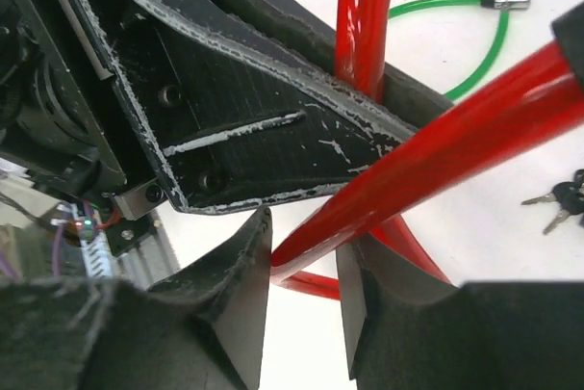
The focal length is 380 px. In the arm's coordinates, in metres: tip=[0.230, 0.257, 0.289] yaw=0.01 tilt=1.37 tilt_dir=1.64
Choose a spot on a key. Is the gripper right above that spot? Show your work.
Key: at (575, 203)
Spot straight below the gripper: (305, 214)
Error right in the picture ≈ 0.192 m
Error up in the picture ≈ 0.083 m
Picture right, in the arm's axes = (cos(yaw), sin(yaw)) = (cos(0.01), sin(0.01)) = (1.000, 0.010)
Picture up, in the arm's axes = (-sin(yaw), cos(yaw)) = (-0.010, 1.000)
Move = error right * picture right + error up * picture up = 0.192 * (1.000, 0.010) + 0.083 * (-0.010, 1.000) = (0.191, 0.085) m
Goal = tip + move = (0.230, 0.257) + (0.191, 0.085) = (0.421, 0.342) m
Distance to move = sqrt(0.191^2 + 0.085^2) = 0.209 m
Lined up (within 0.02 m)? 0.209 >= 0.02, so no
